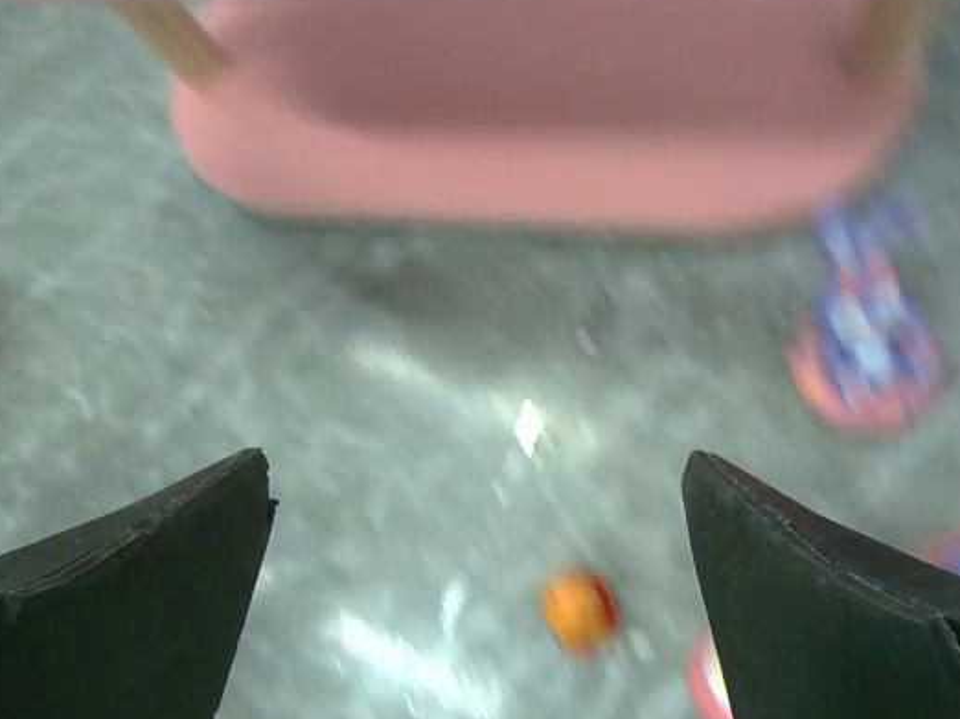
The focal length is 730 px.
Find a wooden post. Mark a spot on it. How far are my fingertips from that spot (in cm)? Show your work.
Where the fingertips would meet: at (475, 470), depth ≈ 14.9 cm
Wooden post: at (166, 24), depth ≈ 38.4 cm
Forward = object depth − fingertip depth = 38.4 − 14.9 = 23.5 cm
Right of the fingertips ≈ -17.5 cm
Down from the fingertips ≈ -21.0 cm
Straight-line distance = √(forward² + right² + down²) = √(23.5² + (-17.5)² + (-21.0)²) = 36.0 cm
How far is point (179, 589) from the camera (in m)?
0.108
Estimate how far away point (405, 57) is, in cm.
39.2
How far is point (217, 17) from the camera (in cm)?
42.6
